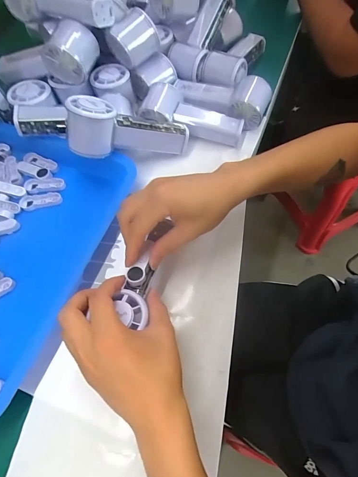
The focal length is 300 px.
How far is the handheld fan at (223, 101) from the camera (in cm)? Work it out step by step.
Endpoints: (176, 80), (262, 120)
True size ≈ 14.2 cm
Size in pixels = √((262 - 176)² + (120 - 80)²) = 95 px
Distance from the camera = focal length · true size / size in pixels = 300 · 14.2 / 95 = 44.8 cm
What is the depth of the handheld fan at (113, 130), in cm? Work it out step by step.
Endpoints: (67, 131), (188, 131)
True size ≈ 16.0 cm
Size in pixels = 188 - 67 = 121 px
Distance from the camera = focal length · true size / size in pixels = 300 · 16.0 / 121 = 39.7 cm
